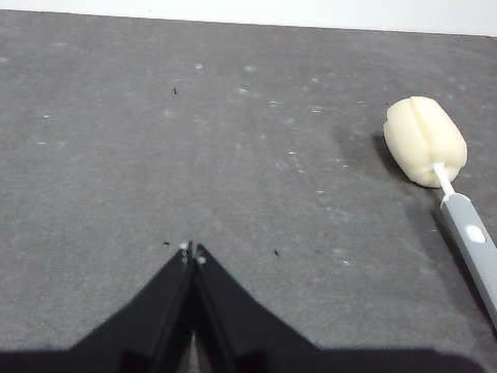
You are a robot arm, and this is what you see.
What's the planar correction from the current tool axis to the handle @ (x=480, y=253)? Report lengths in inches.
right: 7.0 inches / down: 3.2 inches
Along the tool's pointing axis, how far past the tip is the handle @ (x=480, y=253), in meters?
0.138 meters
